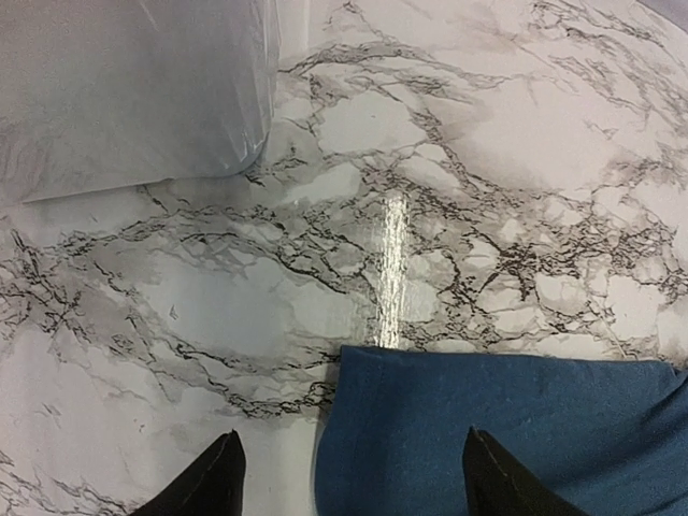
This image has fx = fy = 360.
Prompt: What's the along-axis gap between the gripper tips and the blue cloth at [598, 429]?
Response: about 2.0 inches

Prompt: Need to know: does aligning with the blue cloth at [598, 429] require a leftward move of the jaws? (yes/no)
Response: no

